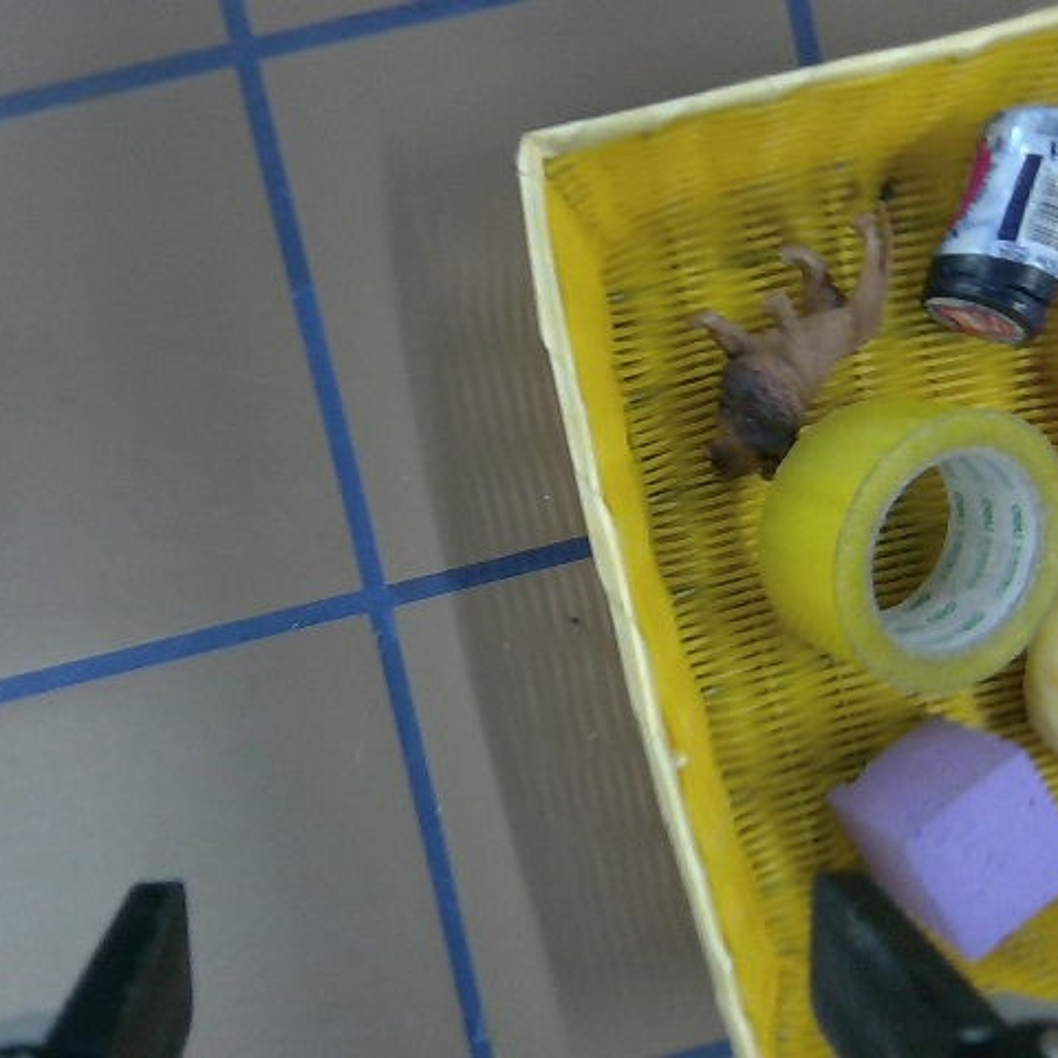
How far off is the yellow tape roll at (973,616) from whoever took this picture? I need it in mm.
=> About 415mm.
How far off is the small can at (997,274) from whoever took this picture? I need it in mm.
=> About 401mm.
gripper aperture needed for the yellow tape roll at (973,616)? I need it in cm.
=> About 11.8cm.
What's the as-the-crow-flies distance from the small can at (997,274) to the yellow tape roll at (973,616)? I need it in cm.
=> About 13.6cm.
